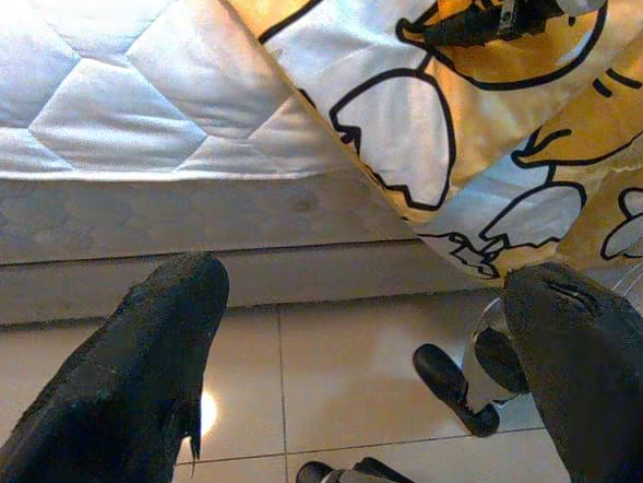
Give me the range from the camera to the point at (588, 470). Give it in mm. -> Roughly 71 millimeters.
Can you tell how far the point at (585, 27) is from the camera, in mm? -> I'd say 326 millimeters.
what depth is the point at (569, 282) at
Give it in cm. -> Looks like 8.6 centimeters.
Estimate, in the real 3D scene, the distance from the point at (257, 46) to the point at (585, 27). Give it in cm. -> Roughly 25.0 centimeters in a straight line.
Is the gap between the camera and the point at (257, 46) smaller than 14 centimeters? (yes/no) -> no
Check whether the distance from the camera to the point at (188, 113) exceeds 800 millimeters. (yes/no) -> no
